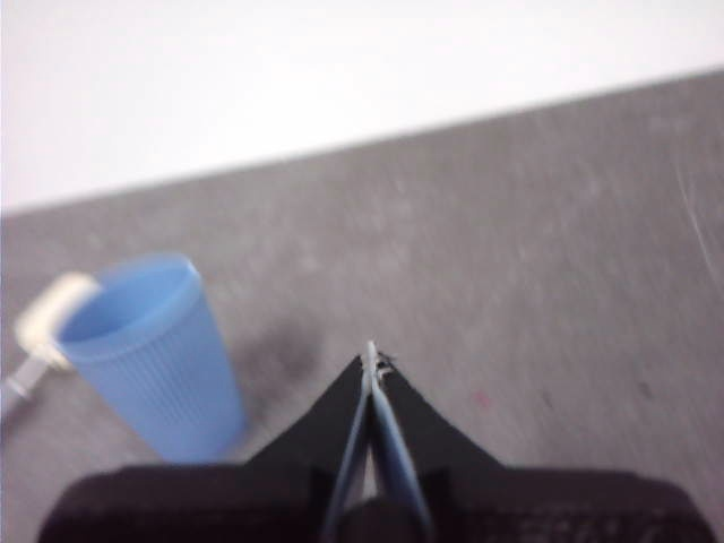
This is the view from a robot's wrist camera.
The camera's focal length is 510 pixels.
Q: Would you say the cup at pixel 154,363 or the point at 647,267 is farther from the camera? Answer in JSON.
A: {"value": "point at 647,267"}
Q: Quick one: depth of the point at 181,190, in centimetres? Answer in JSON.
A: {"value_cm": 75.1}
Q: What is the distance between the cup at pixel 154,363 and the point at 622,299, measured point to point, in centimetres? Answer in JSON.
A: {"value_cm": 28.6}
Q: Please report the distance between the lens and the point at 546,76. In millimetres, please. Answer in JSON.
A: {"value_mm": 672}
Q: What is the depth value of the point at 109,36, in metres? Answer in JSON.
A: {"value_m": 0.701}
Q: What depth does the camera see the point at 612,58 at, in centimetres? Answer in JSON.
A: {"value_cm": 65.2}
